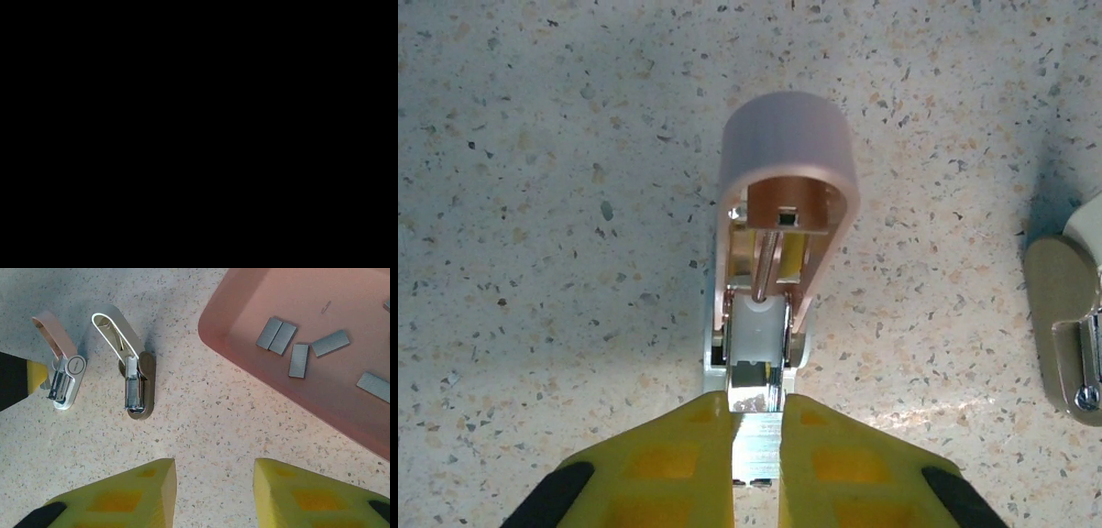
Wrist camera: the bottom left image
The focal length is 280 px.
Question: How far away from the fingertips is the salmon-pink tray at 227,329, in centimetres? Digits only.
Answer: 18.0

